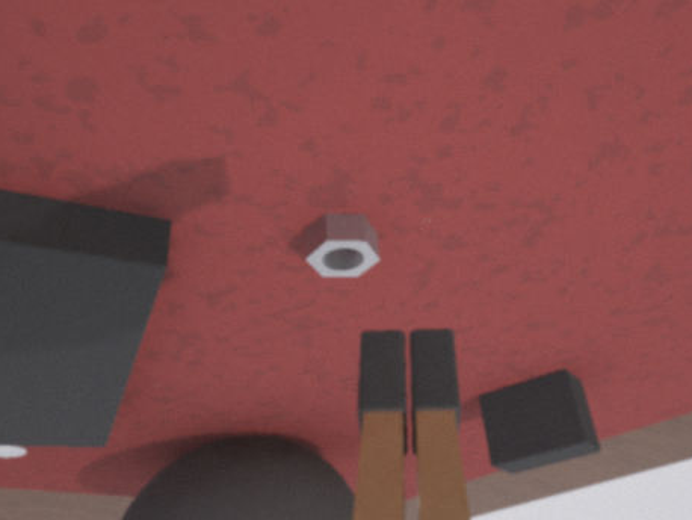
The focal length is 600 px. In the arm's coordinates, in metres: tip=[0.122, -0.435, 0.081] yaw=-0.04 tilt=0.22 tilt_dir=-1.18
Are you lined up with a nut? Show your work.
Nut: at (342, 235)
Going straight down, the gripper lands at: (369, 44)
Offset right in the picture: about -0.016 m
Offset up in the picture: about -0.078 m
Picture right, in the arm's axes = (cos(yaw), sin(yaw)) = (cos(-0.04), sin(-0.04)) = (0.999, -0.040)
Picture up, in the arm's axes = (-sin(yaw), cos(yaw)) = (0.040, 0.999)
Move = offset right * picture right + offset up * picture up = -0.016 * (0.999, -0.040) + (-0.078) * (0.040, 0.999) = (-0.019, -0.077) m
New position = tip + move = (0.122, -0.435) + (-0.019, -0.077) = (0.103, -0.512) m
Length of the move = sqrt((-0.019)^2 + (-0.077)^2) = 0.079 m
Lined up (within 0.02 m)? 0.079 >= 0.02, so no
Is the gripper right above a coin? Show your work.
Coin: at (5, 451)
Going straight down, the gripper lands at: (369, 44)
Offset right in the picture: about -0.267 m
Offset up in the picture: about -0.305 m
Picture right, in the arm's axes = (cos(yaw), sin(yaw)) = (cos(-0.04), sin(-0.04)) = (0.999, -0.040)
Picture up, in the arm's axes = (-sin(yaw), cos(yaw)) = (0.040, 0.999)
Move = offset right * picture right + offset up * picture up = -0.267 * (0.999, -0.040) + (-0.305) * (0.040, 0.999) = (-0.279, -0.294) m
New position = tip + move = (0.122, -0.435) + (-0.279, -0.294) = (-0.157, -0.729) m
Length of the move = sqrt((-0.279)^2 + (-0.294)^2) = 0.405 m
Lined up (within 0.02 m)? 0.405 >= 0.02, so no
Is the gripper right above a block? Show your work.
Block: at (538, 422)
Going straight down, the gripper lands at: (369, 44)
Offset right in the picture: about 0.095 m
Offset up in the picture: about -0.289 m
Picture right, in the arm's axes = (cos(yaw), sin(yaw)) = (cos(-0.04), sin(-0.04)) = (0.999, -0.040)
Picture up, in the arm's axes = (-sin(yaw), cos(yaw)) = (0.040, 0.999)
Move = offset right * picture right + offset up * picture up = 0.095 * (0.999, -0.040) + (-0.289) * (0.040, 0.999) = (0.083, -0.293) m
New position = tip + move = (0.122, -0.435) + (0.083, -0.293) = (0.205, -0.728) m
Length of the move = sqrt(0.083^2 + (-0.293)^2) = 0.305 m
Lined up (within 0.02 m)? 0.305 >= 0.02, so no
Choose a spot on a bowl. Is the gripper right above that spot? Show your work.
Bowl: at (233, 499)
Going straight down, the gripper lands at: (369, 44)
Offset right in the picture: about -0.108 m
Offset up in the picture: about -0.293 m
Picture right, in the arm's axes = (cos(yaw), sin(yaw)) = (cos(-0.04), sin(-0.04)) = (0.999, -0.040)
Picture up, in the arm's axes = (-sin(yaw), cos(yaw)) = (0.040, 0.999)
Move = offset right * picture right + offset up * picture up = -0.108 * (0.999, -0.040) + (-0.293) * (0.040, 0.999) = (-0.120, -0.288) m
New position = tip + move = (0.122, -0.435) + (-0.120, -0.288) = (0.002, -0.723) m
Length of the move = sqrt((-0.120)^2 + (-0.288)^2) = 0.312 m
Lined up (within 0.02 m)? 0.312 >= 0.02, so no
